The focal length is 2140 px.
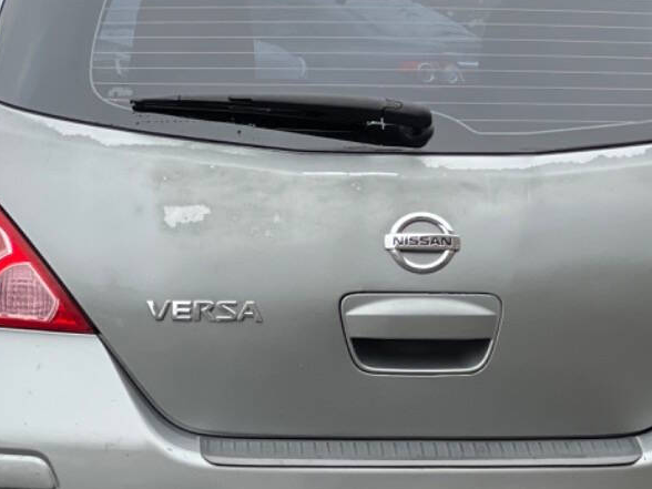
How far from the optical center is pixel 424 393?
131 inches

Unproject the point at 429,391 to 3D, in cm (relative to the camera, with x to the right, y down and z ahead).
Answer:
(16, 23, 332)

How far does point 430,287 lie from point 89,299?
534 millimetres

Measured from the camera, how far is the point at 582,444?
3343mm

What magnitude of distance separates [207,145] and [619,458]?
82 centimetres

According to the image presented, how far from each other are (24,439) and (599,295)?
921mm

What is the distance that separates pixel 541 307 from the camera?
131 inches

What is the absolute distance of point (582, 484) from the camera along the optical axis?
328 centimetres

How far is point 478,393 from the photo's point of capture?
3.33m

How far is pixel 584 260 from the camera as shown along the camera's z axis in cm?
336

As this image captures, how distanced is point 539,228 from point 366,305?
299 mm

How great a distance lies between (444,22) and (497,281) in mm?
502

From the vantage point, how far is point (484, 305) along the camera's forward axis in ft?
10.9

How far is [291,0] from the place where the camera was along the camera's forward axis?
3618 mm

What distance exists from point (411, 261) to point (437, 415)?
0.24m

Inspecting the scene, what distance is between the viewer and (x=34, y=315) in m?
3.39

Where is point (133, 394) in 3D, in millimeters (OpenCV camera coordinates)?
(-299, 233, 3345)

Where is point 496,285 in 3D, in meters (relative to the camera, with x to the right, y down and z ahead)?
(0.26, 0.06, 3.33)
